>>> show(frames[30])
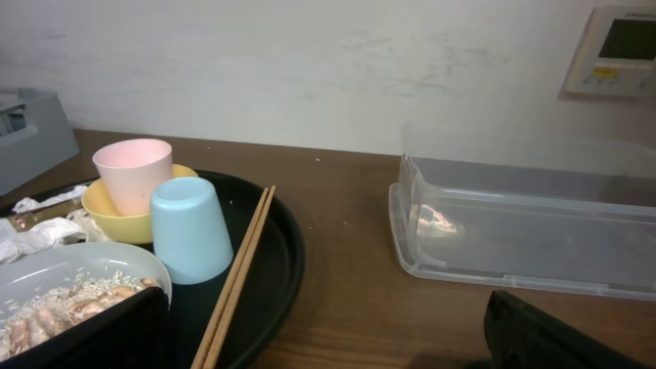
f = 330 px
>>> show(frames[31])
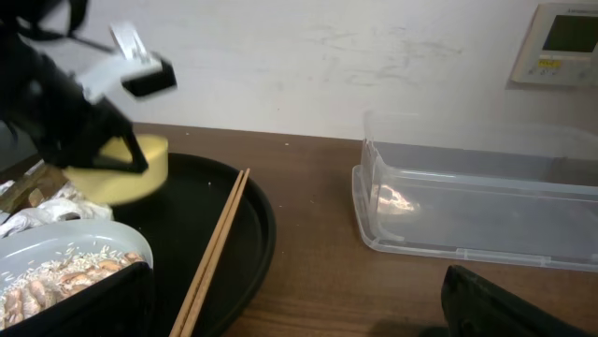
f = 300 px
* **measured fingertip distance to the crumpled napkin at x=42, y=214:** 36.6 cm
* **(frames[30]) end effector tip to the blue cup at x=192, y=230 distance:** 23.4 cm
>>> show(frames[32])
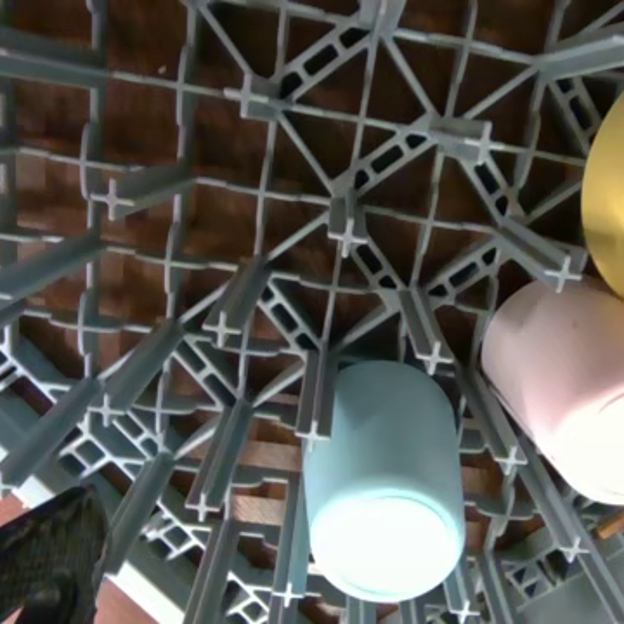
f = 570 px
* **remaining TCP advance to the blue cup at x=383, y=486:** 7.9 cm
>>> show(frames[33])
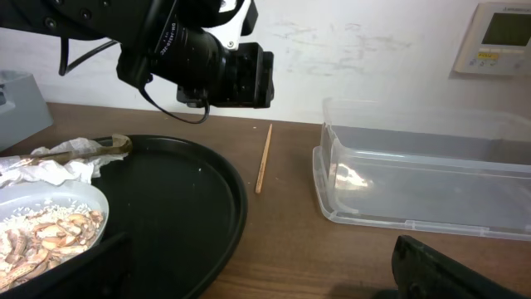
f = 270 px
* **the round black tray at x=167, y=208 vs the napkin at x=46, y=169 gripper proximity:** the round black tray
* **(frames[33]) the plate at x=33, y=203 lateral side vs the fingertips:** left
